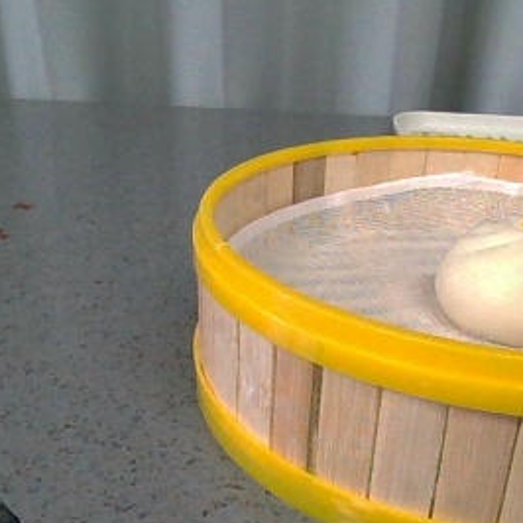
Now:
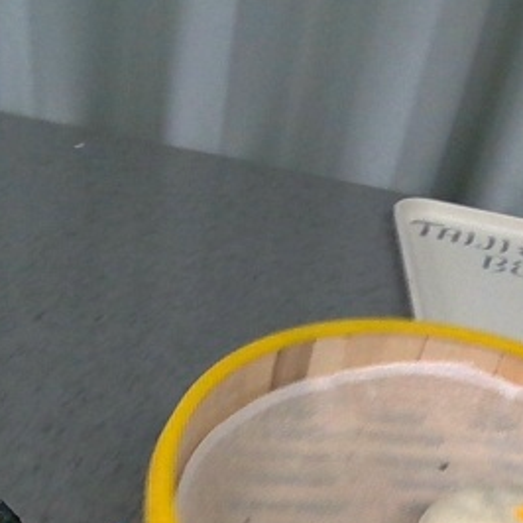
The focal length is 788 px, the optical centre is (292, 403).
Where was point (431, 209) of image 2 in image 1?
[429, 120]
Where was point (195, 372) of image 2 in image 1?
hidden
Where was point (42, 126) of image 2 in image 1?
[58, 107]
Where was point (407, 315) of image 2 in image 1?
hidden
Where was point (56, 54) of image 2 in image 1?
[63, 35]
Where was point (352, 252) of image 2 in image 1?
hidden
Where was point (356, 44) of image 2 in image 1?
out of view
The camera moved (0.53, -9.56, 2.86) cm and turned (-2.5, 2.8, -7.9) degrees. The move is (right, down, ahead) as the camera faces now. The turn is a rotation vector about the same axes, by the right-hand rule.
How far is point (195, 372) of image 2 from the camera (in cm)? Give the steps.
Match in image 1: hidden, so can't triangulate
Depth by eye ≈ 38.4 cm
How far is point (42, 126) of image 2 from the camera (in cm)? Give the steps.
Match in image 1: (58, 107)
Lens distortion: small
With the camera's turn undone = (58, 107) rotated by (2.5, -2.8, 7.9) degrees = (58, 29)
Parallax in y = 29 - 126 = -97 px
Pixels from centre = 29 - 403 = -374 px
Depth = (focal length × move down - pixels from centre × move ahead) / parallax = (788 × (-9.56) - (-374) × 2.86) / (-97) = (-7533.28 - (-1069.64)) / (-97) = -6463.64 / (-97) = 66.6 cm
